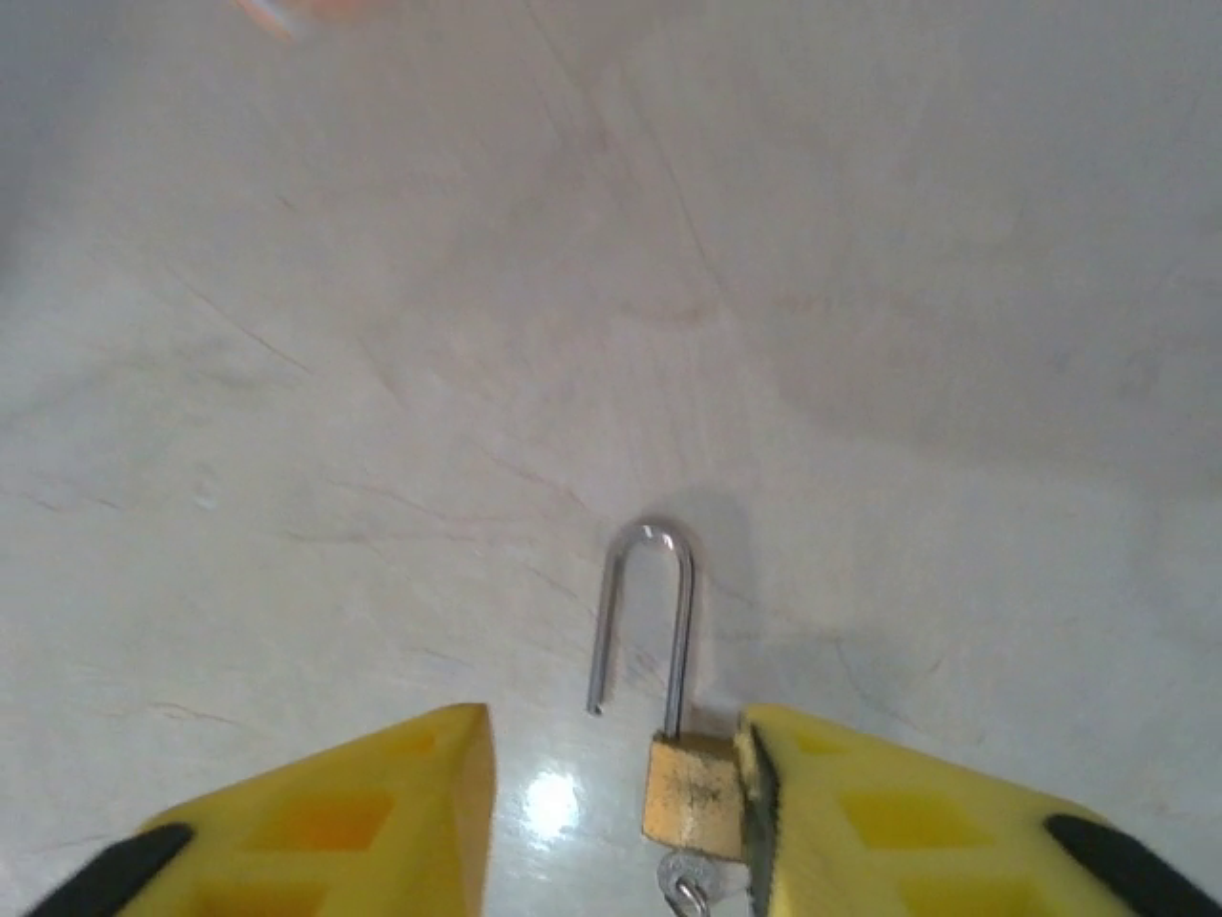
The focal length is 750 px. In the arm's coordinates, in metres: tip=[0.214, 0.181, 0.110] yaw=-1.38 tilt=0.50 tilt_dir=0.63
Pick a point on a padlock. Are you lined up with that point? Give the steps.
Padlock: pixel (694, 791)
Going straight down, the gripper lands at: (705, 593)
Offset right in the image ≈ -0.002 m
Offset up in the image ≈ -0.046 m
Image right, in the arm's axes = (cos(yaw), sin(yaw)) = (cos(-1.38), sin(-1.38)) = (0.190, -0.982)
Image up, in the arm's axes = (-sin(yaw), cos(yaw)) = (0.982, 0.190)
Move = offset right × image right + offset up × image up = -0.002 × (0.190, -0.982) + (-0.046) × (0.982, 0.190) = (-0.046, -0.007) m
New position = tip + move = (0.214, 0.181) + (-0.046, -0.007) = (0.168, 0.174) m
Length of the move = √((-0.046)² + (-0.007)²) = 0.047 m
Lined up (within 0.02 m)? 0.047 ≥ 0.02, so no
